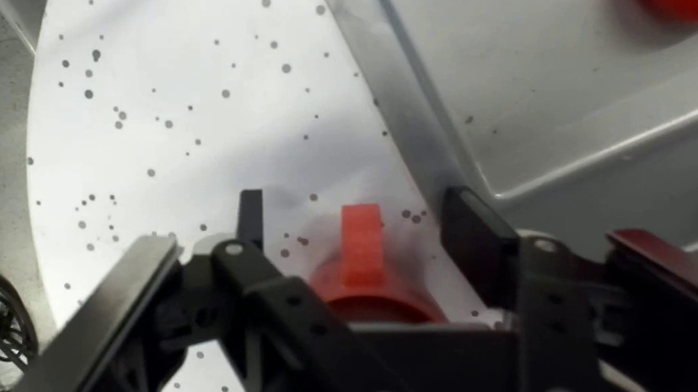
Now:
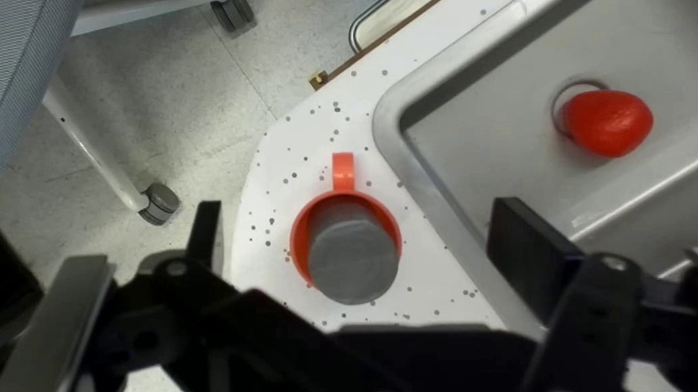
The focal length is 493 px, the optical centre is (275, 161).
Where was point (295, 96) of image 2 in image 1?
out of view
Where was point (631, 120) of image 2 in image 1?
out of view
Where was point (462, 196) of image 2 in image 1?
[441, 72]
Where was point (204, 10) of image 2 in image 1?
out of view
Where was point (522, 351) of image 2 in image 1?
on the gripper
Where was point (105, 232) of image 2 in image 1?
hidden
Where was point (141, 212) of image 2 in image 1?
hidden
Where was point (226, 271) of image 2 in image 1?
[33, 139]
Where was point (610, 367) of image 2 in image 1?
on the gripper
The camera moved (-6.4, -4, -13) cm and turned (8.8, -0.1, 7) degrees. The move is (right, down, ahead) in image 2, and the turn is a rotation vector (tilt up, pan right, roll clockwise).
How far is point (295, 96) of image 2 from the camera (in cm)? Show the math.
Match in image 1: out of view, so can't triangulate
Depth ~ 84.1 cm
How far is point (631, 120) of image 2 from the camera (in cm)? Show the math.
Match in image 1: out of view, so can't triangulate
Depth ~ 28.2 cm
